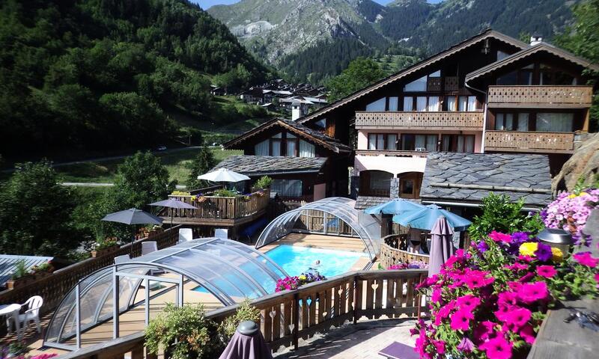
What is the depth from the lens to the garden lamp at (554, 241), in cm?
402.3
